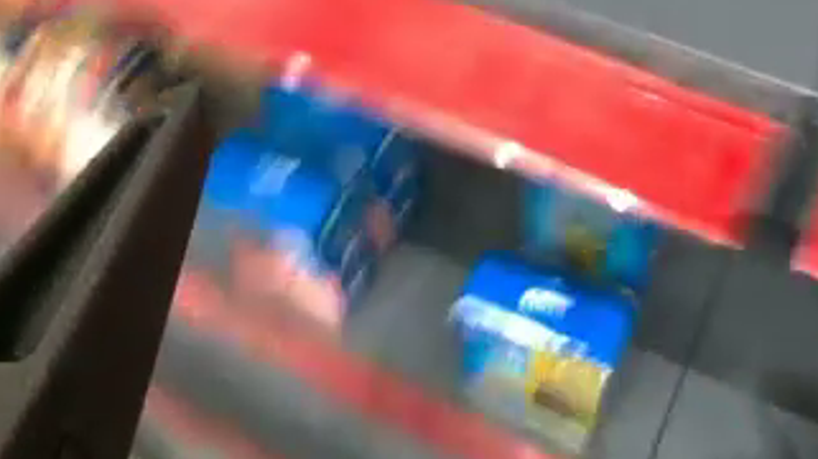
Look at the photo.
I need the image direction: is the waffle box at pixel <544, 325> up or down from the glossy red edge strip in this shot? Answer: down
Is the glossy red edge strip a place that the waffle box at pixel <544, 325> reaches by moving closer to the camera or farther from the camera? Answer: closer
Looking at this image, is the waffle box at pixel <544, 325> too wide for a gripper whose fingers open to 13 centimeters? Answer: No
